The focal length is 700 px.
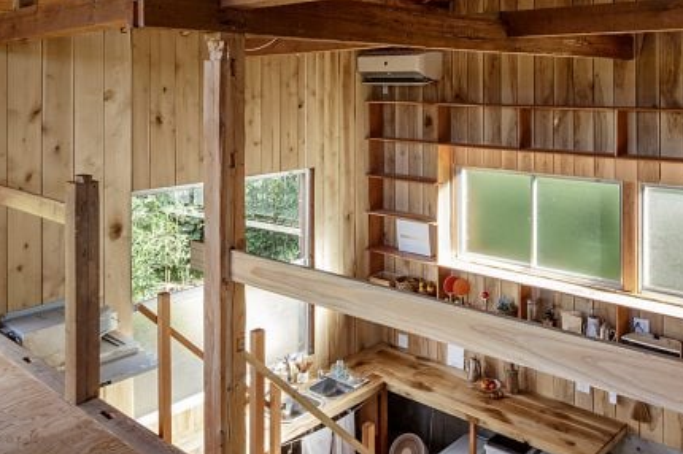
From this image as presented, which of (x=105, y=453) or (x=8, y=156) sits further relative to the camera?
(x=8, y=156)

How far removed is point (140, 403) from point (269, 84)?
9.82ft

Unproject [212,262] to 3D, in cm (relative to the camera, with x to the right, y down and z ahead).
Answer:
(-47, 14, 273)

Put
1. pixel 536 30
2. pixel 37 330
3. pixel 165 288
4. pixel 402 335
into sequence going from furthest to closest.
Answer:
pixel 402 335, pixel 165 288, pixel 37 330, pixel 536 30

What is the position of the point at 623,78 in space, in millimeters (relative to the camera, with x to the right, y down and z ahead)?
(2390, -1258, 5804)

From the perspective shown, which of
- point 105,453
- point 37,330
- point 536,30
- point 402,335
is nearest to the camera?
point 105,453

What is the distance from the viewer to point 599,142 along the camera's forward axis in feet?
19.7

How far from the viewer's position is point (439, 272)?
24.1 feet

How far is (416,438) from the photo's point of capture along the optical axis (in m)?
7.39

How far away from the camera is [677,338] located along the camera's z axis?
551cm

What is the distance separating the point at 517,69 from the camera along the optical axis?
6639 mm

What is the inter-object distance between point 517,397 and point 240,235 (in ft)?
15.4

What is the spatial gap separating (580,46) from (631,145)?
1.15 m

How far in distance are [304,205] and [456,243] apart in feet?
5.31

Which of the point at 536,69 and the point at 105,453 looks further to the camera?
the point at 536,69

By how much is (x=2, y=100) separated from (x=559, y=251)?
4.55 metres

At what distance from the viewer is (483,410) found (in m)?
6.40

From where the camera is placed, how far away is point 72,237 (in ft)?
11.4

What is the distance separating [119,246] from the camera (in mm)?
5613

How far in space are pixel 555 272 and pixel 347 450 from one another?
283 cm

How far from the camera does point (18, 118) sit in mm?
5072

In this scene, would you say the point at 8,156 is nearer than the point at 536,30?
No

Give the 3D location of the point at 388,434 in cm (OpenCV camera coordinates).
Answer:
(54, 236, 779)
